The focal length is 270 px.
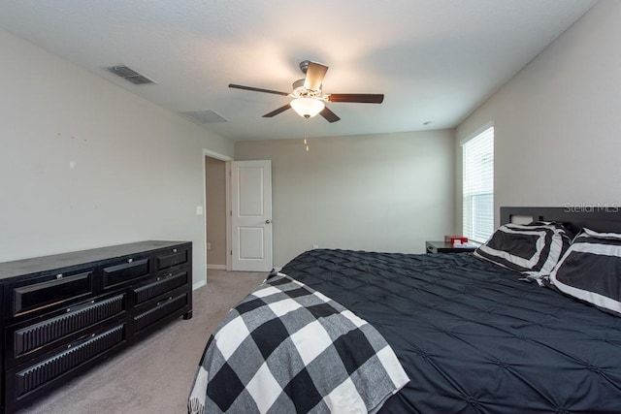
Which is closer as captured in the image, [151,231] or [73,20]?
[73,20]

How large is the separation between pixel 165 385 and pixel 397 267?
188 centimetres

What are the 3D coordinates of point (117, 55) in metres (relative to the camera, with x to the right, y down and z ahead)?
(-1.62, -1.27, 2.24)

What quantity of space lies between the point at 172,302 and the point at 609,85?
383cm

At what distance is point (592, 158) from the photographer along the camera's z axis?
1.78 metres

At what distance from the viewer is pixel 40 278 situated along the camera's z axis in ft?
5.41

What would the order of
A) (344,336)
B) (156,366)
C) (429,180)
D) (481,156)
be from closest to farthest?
(344,336) → (156,366) → (481,156) → (429,180)

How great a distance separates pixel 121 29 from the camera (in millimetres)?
1923

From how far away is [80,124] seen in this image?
240 centimetres

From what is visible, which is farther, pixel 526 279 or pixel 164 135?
pixel 164 135

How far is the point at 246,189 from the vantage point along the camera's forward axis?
493 cm

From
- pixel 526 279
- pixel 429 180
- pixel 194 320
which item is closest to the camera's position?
pixel 526 279

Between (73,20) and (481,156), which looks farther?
(481,156)

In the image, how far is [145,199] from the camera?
10.1 feet

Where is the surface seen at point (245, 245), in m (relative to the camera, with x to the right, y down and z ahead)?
(-1.20, 0.72, 4.95)

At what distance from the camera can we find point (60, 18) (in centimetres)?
182

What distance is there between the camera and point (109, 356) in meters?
2.06

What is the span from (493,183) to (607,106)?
1545 millimetres

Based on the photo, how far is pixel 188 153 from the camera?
3.87 metres

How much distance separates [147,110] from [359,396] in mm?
3558

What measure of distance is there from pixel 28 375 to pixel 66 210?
126 cm

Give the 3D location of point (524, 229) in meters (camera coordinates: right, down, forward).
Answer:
(1.73, 0.18, 2.16)

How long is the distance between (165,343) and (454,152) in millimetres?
4690
